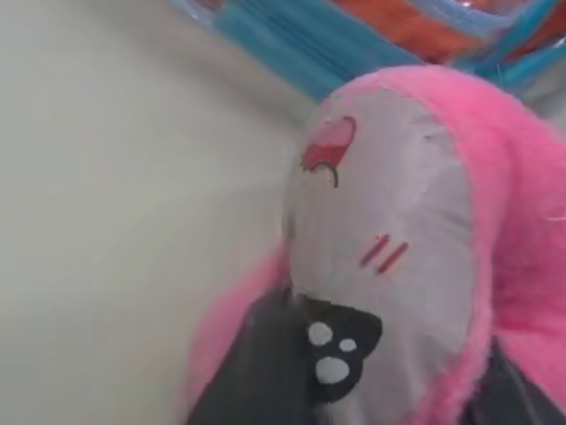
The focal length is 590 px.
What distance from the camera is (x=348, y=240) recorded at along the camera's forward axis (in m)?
0.073

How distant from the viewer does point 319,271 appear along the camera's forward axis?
7.4 centimetres

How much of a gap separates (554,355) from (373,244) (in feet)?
0.125

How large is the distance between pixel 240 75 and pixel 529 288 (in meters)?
0.130

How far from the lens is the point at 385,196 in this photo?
0.237 feet

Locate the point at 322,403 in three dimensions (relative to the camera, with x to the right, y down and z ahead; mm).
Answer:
(4, 20, 61)

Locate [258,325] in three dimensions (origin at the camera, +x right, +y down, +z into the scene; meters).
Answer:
(-0.003, 0.014, 0.072)

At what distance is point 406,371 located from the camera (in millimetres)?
60

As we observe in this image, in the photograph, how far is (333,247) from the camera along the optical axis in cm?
7.4

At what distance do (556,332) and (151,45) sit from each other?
0.162 m

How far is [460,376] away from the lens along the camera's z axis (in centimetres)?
5.9

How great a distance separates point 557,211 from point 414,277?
0.110ft

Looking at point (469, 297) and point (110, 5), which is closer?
point (469, 297)

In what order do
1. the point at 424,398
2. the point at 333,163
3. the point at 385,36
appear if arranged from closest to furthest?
1. the point at 424,398
2. the point at 333,163
3. the point at 385,36

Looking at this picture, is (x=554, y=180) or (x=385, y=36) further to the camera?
(x=385, y=36)

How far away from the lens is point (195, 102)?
18.5 centimetres

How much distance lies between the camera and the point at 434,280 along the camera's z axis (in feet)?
0.214

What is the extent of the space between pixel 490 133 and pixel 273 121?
105 millimetres

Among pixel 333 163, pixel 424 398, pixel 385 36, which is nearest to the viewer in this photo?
pixel 424 398

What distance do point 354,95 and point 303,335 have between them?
37 mm

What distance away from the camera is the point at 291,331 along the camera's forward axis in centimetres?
6.9

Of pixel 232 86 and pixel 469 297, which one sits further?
pixel 232 86

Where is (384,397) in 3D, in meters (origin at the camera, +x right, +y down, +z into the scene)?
(0.010, 0.019, 0.060)
